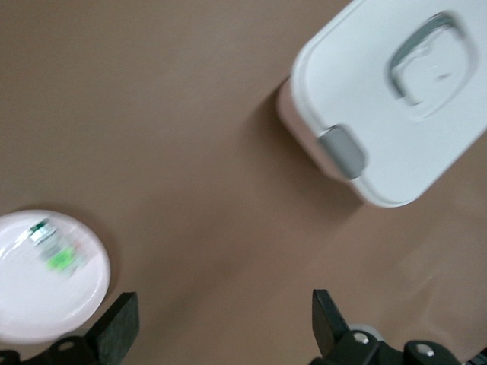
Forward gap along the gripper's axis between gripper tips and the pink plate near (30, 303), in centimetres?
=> Around 24.7 centimetres to go.
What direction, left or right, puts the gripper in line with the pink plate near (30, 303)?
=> The pink plate near (30, 303)? left.
